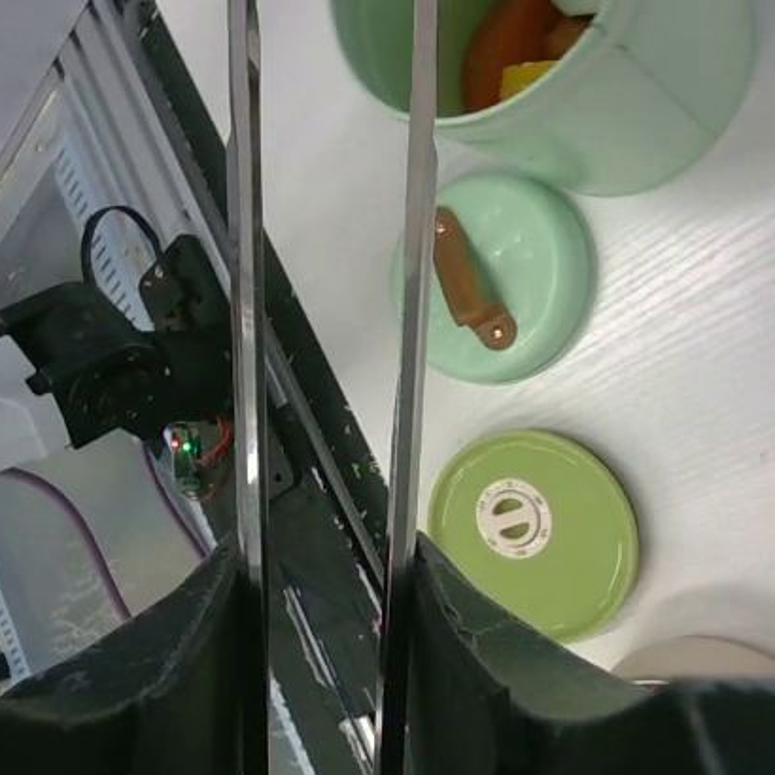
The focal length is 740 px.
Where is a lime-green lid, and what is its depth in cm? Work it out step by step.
Location: (532, 515)
Edge pixels: (452, 461), (629, 590)
Span in pixels = sqrt((629 - 452)**2 + (590 - 461)**2) = 219 px
Physical span ~ 11.0 cm
Distance from the camera = focal length * physical span / span in pixels = 740 * 11.0 / 219 = 37.2 cm
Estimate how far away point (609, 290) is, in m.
0.353
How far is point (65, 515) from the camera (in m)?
0.677
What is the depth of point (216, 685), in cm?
8.4
